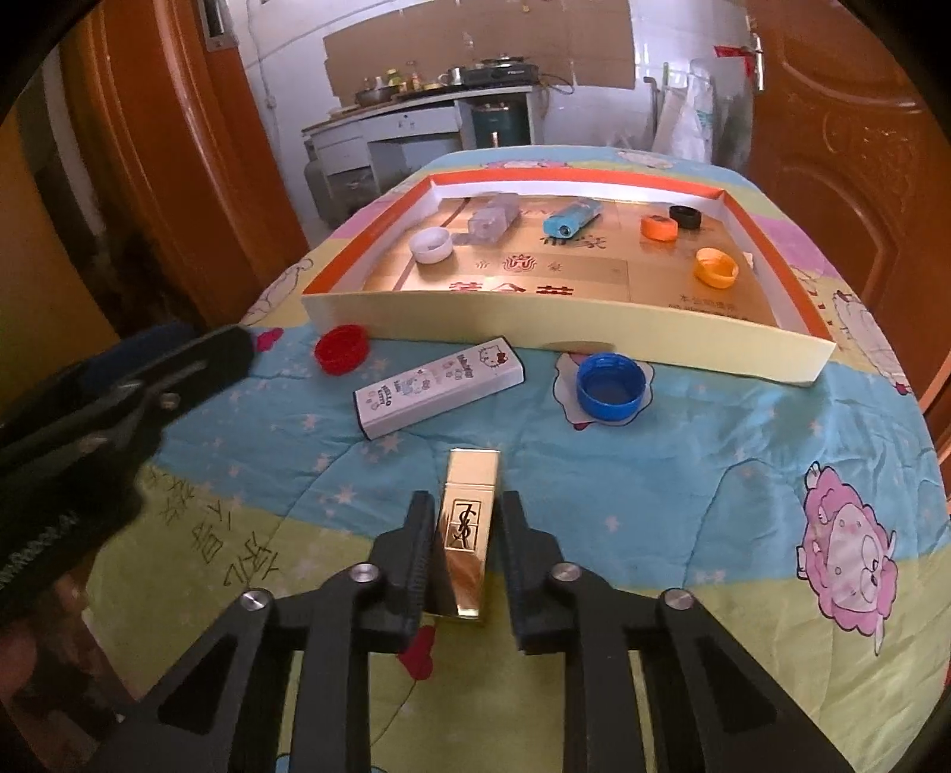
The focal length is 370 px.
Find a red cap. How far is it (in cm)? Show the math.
Location: (340, 349)
Opposite edges: (316, 363), (369, 336)
Span in the image = sqrt((369 - 316)^2 + (363 - 336)^2) = 59 px
True span: about 3.2 cm
Depth = focal length * true span / span in the image = 370 * 3.2 / 59 = 20.1 cm
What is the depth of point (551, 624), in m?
0.07
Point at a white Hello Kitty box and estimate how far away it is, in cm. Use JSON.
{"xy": [440, 387], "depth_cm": 16.0}
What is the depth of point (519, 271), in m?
0.22
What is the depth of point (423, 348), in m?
0.19
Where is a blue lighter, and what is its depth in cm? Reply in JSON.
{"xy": [571, 220], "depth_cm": 23.4}
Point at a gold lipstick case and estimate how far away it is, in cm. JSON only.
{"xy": [467, 530], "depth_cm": 11.1}
